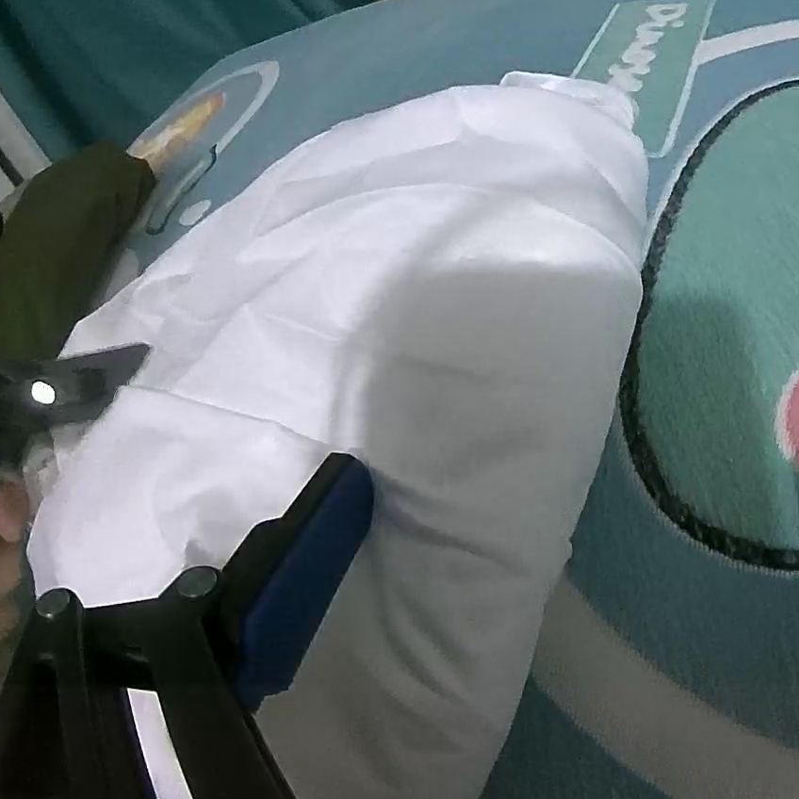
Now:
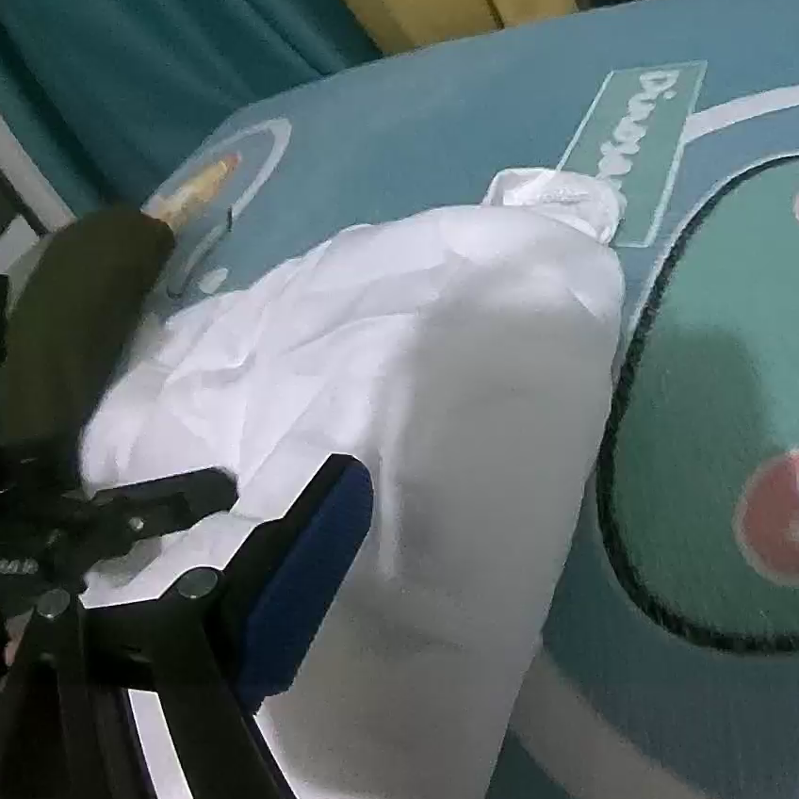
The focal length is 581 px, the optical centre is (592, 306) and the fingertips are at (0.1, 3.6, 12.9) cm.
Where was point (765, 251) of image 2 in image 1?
[787, 160]
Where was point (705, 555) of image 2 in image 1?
[744, 460]
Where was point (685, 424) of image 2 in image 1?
[715, 323]
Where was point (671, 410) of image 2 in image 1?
[699, 309]
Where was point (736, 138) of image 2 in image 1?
[749, 61]
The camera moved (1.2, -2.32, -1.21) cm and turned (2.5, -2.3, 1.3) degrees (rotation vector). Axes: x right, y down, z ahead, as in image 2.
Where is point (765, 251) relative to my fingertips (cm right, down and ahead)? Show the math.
In image 1: (787, 160)
Lens distortion: too large to triangulate
Depth by eye: about 19.2 cm
Right of the camera: about 5.9 cm
Down from the camera: about -1.9 cm
Offset = (right, down, depth) - fingertips = (5.9, -1.9, 19.2) - (0.1, 3.6, 12.9) = (5.8, -5.5, 6.3) cm
Between the fingers? no
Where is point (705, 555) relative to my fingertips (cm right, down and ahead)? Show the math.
In image 1: (744, 460)
Lens distortion: too large to triangulate
Depth by eye: about 13.3 cm
Right of the camera: about 2.8 cm
Down from the camera: about 6.2 cm
Offset = (right, down, depth) - fingertips = (2.8, 6.2, 13.3) - (0.1, 3.6, 12.9) = (2.7, 2.6, 0.4) cm
Between the fingers? no
